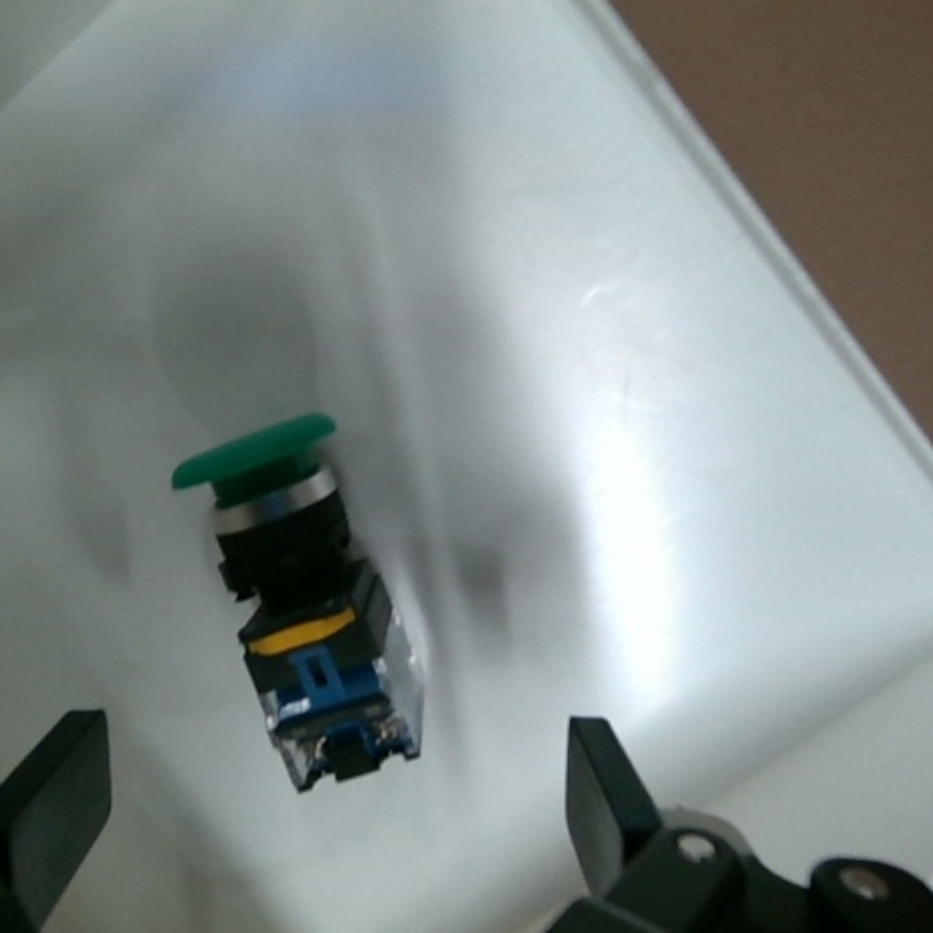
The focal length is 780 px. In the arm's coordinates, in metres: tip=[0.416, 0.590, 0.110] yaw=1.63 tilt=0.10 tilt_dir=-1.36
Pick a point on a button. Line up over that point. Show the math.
Button: pixel (297, 598)
Where the gripper would land: (349, 724)
Error right in the picture ≈ -0.012 m
Error up in the picture ≈ 0.026 m
Picture right, in the arm's axes = (cos(yaw), sin(yaw)) = (cos(1.63), sin(1.63)) = (-0.059, 0.998)
Picture up, in the arm's axes = (-sin(yaw), cos(yaw)) = (-0.998, -0.059)
Move = error right × picture right + error up × picture up = -0.012 × (-0.059, 0.998) + 0.026 × (-0.998, -0.059) = (-0.025, -0.014) m
New position = tip + move = (0.416, 0.590) + (-0.025, -0.014) = (0.391, 0.576) m
Distance to move = √((-0.025)² + (-0.014)²) = 0.029 m
Lined up to begin with (within 0.02 m)? 0.029 ≥ 0.02, so no
